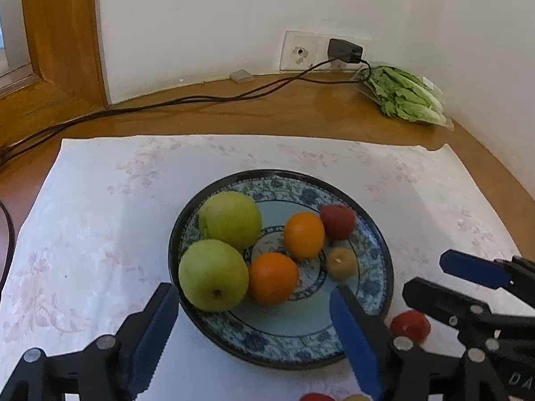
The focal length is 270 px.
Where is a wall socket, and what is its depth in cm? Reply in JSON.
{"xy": [299, 52], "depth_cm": 47.0}
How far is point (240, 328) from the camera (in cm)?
16.8
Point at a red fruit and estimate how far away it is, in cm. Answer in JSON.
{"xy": [337, 221], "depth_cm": 21.1}
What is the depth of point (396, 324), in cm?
16.9
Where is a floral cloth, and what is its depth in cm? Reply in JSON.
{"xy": [95, 234], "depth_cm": 20.3}
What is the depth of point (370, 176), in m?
0.304
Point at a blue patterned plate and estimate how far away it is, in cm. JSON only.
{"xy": [286, 358], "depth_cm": 15.3}
